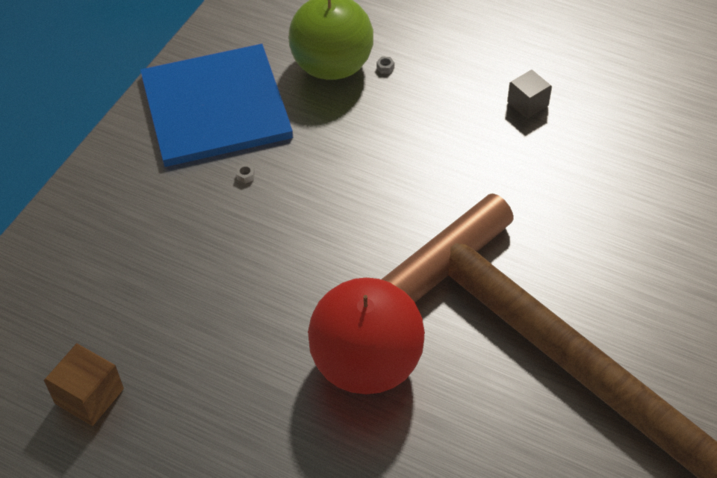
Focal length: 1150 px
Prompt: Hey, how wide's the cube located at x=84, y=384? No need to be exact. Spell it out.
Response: forty-three millimetres

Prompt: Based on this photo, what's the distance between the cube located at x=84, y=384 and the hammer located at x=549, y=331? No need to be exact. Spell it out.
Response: three hundred one millimetres

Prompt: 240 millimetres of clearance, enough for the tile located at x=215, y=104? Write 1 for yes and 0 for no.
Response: 1

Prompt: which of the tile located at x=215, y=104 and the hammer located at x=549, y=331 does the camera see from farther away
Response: the tile

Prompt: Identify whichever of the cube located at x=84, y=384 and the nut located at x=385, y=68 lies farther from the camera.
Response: the nut

